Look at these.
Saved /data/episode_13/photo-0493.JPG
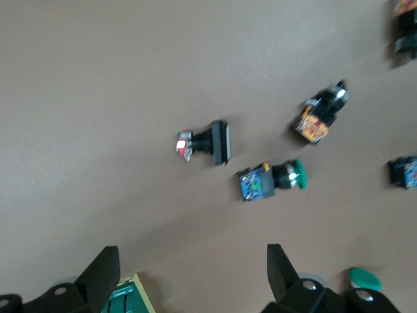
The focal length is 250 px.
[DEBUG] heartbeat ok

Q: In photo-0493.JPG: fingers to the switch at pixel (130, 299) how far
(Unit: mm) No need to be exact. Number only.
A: 211
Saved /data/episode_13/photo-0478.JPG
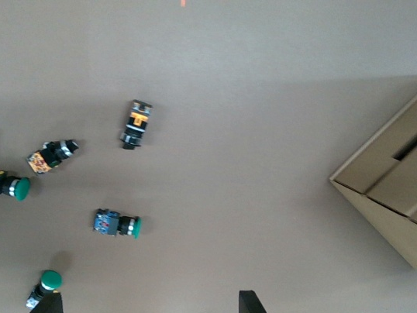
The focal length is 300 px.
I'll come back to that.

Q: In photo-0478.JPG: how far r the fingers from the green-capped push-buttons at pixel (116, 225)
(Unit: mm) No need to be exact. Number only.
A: 354
